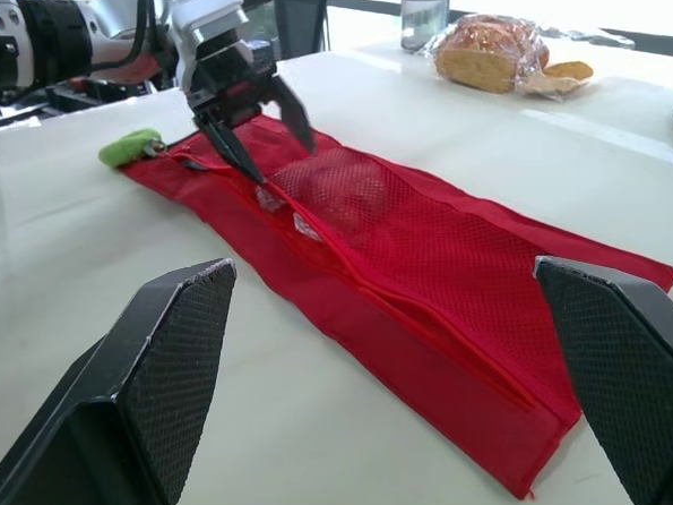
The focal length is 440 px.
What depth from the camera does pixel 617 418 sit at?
0.073 meters

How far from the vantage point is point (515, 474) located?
19.1 cm

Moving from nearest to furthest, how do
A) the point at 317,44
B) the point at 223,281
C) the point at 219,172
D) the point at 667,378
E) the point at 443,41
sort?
the point at 667,378 < the point at 223,281 < the point at 219,172 < the point at 443,41 < the point at 317,44

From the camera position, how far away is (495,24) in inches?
21.49

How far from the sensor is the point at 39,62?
0.311 m

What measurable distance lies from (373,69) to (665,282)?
1.780 ft

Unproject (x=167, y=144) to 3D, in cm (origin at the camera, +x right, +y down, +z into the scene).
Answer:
(-19.3, -12.4, 49.8)

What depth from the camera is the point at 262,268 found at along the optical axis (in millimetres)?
318

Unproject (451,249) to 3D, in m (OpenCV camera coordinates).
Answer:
(0.080, -0.002, 0.305)

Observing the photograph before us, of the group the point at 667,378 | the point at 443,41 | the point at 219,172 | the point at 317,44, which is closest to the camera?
the point at 667,378

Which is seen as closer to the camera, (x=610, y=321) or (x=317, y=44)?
(x=610, y=321)

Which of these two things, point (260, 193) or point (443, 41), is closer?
point (260, 193)

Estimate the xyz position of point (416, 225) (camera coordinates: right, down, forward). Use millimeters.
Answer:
(60, -20, 332)

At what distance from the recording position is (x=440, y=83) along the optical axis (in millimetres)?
608

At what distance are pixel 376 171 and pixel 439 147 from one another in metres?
0.108

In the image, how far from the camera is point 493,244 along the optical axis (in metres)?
0.305

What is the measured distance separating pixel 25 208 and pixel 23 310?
0.515ft

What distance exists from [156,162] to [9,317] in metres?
0.210

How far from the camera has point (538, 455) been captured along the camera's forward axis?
19.4 centimetres

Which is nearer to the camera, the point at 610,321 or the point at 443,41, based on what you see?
the point at 610,321

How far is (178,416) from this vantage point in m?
0.071

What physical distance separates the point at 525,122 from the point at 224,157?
0.335 meters

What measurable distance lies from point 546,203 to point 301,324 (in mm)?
226
